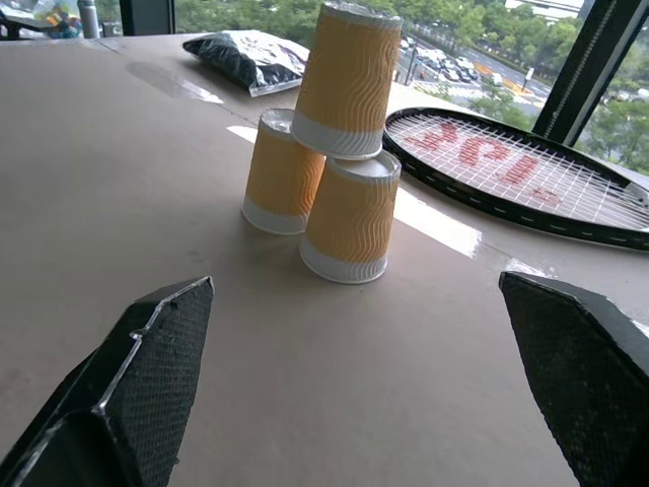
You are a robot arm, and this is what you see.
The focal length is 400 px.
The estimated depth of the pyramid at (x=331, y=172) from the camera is 0.26 metres.
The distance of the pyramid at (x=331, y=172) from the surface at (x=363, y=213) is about 0.03 metres.
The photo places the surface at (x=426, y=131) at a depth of 0.54 metres.
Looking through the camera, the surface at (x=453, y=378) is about 0.23 metres away.
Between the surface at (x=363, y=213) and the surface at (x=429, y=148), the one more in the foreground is the surface at (x=363, y=213).
